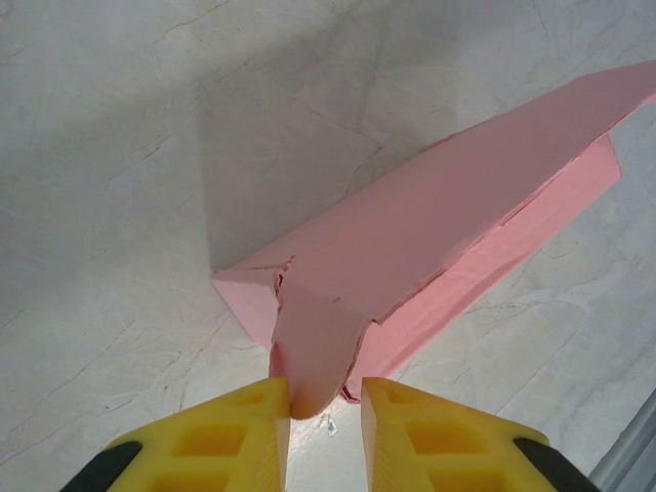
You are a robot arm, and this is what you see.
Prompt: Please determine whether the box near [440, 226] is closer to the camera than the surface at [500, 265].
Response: Yes.

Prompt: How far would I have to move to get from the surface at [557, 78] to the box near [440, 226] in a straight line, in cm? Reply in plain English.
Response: roughly 29.5 cm

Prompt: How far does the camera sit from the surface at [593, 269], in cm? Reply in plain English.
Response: About 30.7 cm.

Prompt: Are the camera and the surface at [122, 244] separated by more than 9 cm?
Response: Yes.

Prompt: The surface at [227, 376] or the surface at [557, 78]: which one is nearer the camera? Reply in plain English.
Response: The surface at [227, 376], by the look of it.

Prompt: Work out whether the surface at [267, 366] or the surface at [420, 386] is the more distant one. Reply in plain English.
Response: The surface at [420, 386] sits farther back.

